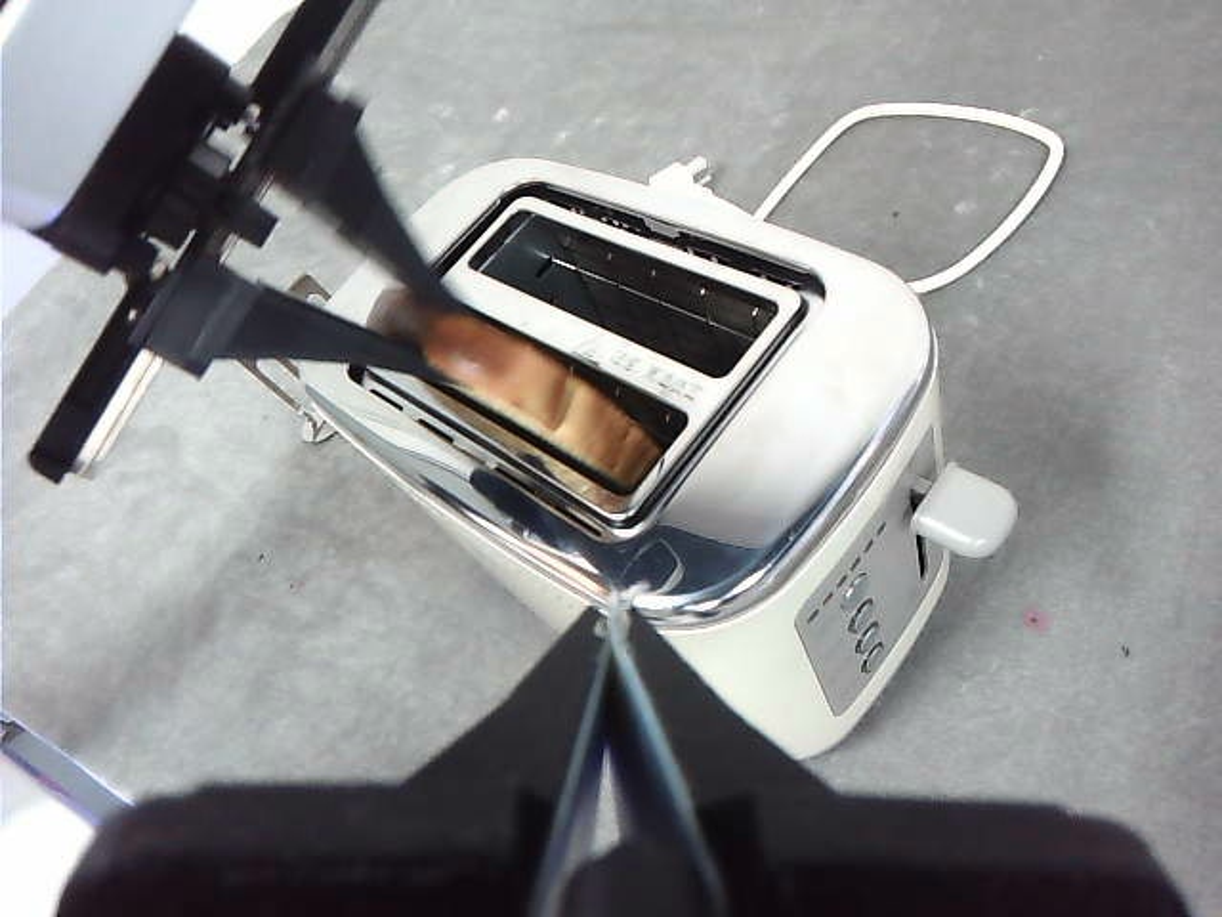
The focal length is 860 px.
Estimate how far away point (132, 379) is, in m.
0.250
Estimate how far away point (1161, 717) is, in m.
0.358
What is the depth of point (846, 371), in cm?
27.5
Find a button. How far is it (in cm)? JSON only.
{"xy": [967, 514], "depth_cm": 28.6}
